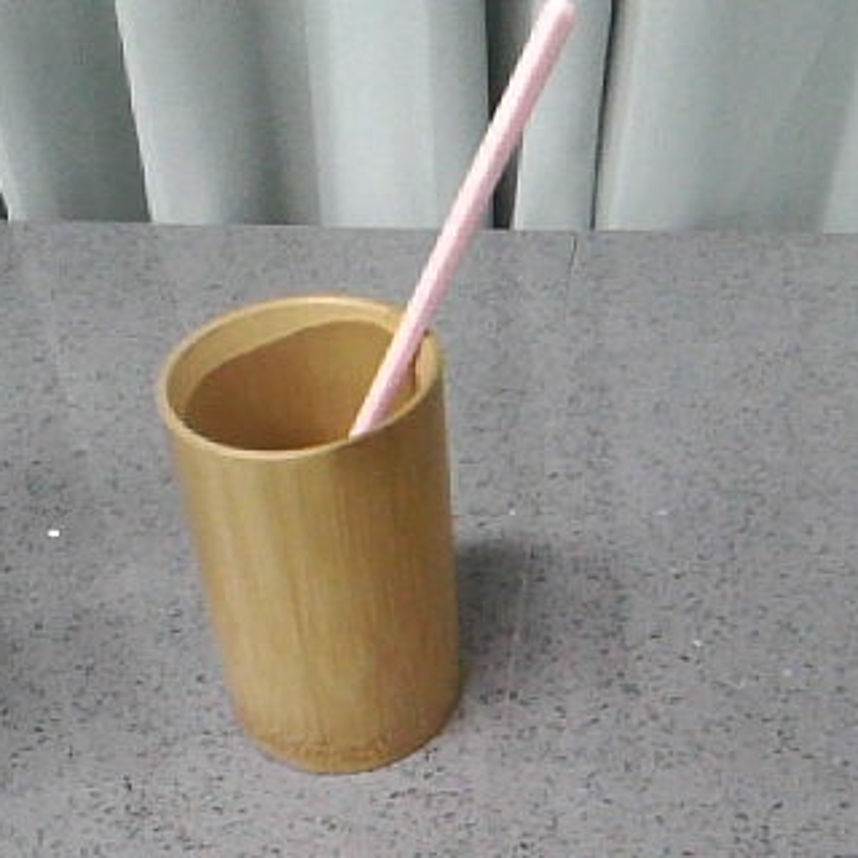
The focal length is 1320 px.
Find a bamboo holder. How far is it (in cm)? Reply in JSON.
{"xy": [317, 524], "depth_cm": 34.8}
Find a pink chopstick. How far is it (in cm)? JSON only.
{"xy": [497, 135], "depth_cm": 34.2}
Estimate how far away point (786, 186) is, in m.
0.684
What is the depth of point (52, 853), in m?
0.411
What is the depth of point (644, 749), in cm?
42.6
